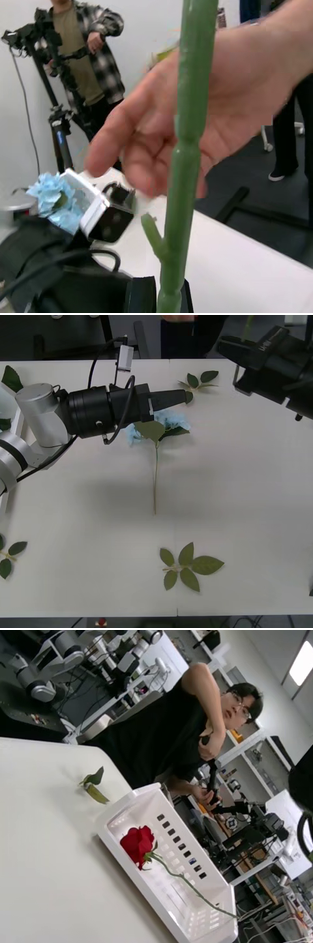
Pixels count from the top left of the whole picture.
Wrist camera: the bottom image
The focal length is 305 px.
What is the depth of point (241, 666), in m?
5.553
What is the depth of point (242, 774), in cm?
566.1
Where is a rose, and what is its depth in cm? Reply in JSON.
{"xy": [137, 843], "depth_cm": 59.7}
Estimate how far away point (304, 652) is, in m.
4.117
